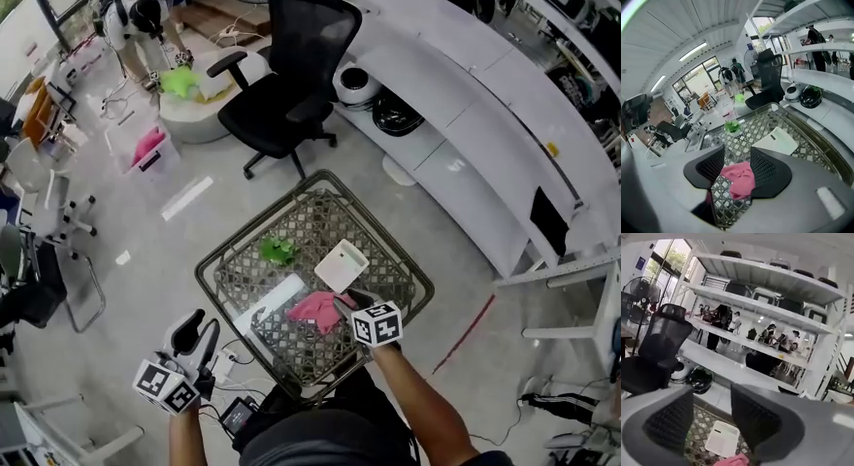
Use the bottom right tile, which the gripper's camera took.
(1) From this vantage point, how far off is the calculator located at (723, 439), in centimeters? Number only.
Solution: 46.8
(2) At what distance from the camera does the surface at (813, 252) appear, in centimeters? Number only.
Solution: 150.5
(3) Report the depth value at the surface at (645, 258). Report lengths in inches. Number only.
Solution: 108.4
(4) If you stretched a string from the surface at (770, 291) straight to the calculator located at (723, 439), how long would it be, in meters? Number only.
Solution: 1.468
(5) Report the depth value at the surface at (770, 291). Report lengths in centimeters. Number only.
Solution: 138.1
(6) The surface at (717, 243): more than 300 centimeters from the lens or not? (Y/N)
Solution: Y
